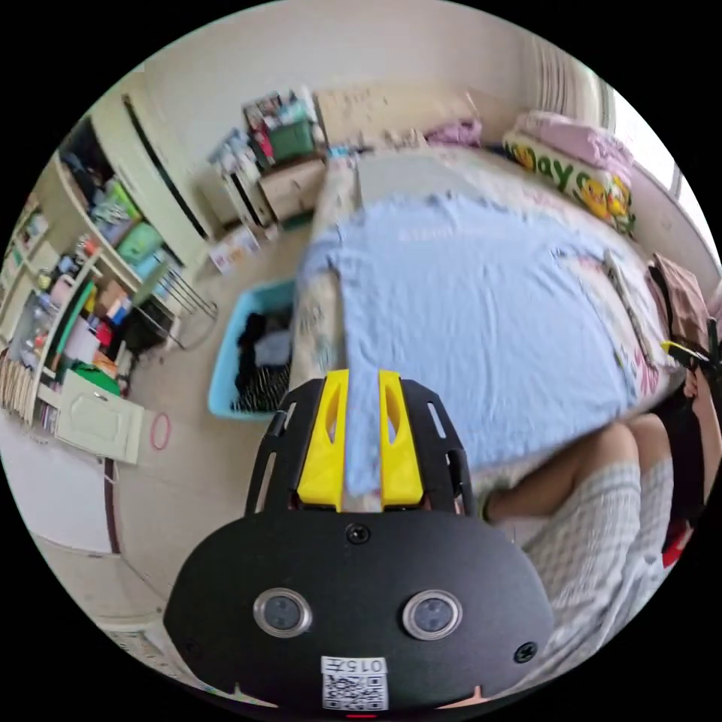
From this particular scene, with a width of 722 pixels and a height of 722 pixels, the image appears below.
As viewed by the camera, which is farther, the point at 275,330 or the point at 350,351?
the point at 275,330

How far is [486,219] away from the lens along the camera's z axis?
0.490m

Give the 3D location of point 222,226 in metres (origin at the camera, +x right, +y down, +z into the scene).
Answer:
(-1.740, -1.743, 1.910)

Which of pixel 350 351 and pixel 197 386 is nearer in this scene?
pixel 350 351

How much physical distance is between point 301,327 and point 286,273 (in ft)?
3.586

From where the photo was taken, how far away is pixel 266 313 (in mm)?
914

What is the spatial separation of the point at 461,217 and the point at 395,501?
71.8cm

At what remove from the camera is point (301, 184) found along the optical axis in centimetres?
123.4

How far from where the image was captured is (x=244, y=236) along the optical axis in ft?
4.541

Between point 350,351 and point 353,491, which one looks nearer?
point 353,491

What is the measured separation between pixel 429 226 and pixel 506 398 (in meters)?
0.489

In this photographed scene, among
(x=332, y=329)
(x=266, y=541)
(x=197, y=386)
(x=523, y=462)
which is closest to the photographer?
(x=266, y=541)

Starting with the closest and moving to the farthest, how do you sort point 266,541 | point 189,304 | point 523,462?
point 266,541, point 523,462, point 189,304

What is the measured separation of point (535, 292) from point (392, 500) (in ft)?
1.602

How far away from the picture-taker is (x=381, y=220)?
20.80 inches

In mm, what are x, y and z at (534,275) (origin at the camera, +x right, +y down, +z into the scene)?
(387, -207, 357)

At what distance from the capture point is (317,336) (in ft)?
1.330

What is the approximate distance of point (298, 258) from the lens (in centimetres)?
134.8

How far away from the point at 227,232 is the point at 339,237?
7.939 feet

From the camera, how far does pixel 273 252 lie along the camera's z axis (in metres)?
1.462

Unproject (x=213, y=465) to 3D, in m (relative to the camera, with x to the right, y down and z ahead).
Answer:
(-0.754, 0.498, 0.836)

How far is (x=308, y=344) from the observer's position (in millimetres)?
408

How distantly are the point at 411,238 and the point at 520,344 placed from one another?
0.367 metres
